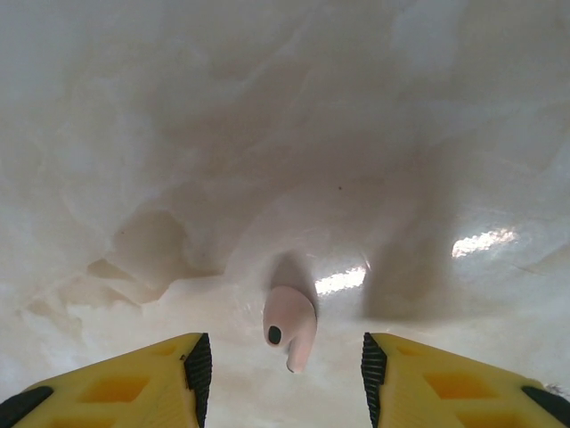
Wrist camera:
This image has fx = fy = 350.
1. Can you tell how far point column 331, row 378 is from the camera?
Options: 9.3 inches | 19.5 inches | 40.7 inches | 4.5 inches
4.5 inches
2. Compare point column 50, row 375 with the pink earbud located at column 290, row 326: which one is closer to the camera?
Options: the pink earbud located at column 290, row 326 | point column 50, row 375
the pink earbud located at column 290, row 326
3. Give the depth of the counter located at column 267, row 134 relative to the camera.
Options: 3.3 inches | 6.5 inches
3.3 inches
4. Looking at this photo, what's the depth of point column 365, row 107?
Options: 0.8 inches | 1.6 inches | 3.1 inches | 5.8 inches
3.1 inches
